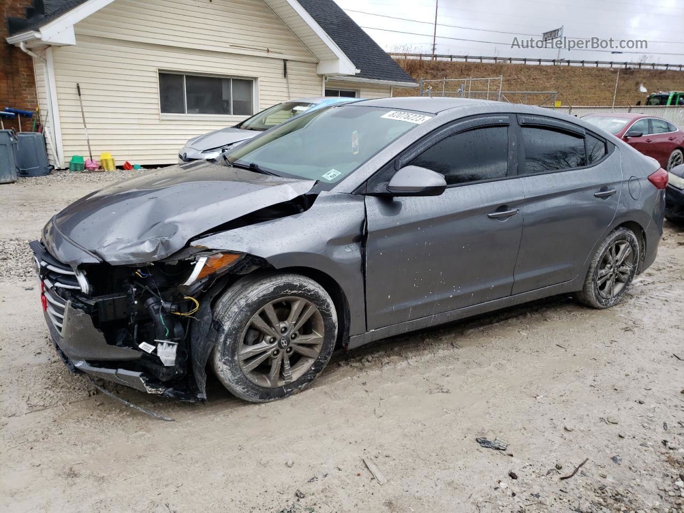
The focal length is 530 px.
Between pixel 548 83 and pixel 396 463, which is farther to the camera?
pixel 548 83

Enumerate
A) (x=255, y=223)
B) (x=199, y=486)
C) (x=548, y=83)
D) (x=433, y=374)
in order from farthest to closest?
(x=548, y=83) → (x=433, y=374) → (x=255, y=223) → (x=199, y=486)

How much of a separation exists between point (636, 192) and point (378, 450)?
333 centimetres

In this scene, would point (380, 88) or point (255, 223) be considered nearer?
point (255, 223)

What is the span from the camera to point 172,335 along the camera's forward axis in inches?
108

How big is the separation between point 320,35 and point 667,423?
13.1 metres

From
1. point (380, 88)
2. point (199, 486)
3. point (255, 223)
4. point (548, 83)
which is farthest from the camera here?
point (548, 83)

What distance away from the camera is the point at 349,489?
243cm

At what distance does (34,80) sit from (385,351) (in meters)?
11.6

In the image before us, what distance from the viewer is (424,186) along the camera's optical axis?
10.1ft

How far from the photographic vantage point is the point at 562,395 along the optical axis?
131 inches

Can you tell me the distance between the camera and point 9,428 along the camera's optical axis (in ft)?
9.05

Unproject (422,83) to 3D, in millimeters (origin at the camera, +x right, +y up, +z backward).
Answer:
(2430, 5222, -16094)

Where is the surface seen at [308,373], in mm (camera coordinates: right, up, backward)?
(-202, -699, -3176)

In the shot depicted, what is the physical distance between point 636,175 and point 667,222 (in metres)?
5.51

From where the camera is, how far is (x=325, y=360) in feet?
10.6

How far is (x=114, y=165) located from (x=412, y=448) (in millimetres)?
11860

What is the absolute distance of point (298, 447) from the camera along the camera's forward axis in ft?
8.91

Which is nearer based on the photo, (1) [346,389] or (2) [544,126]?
(1) [346,389]

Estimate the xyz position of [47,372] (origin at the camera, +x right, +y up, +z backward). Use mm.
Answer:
(-1835, -720, -3316)

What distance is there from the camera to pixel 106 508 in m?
2.25

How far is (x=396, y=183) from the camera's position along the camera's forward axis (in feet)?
10.3

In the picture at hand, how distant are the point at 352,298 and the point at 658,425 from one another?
1905mm
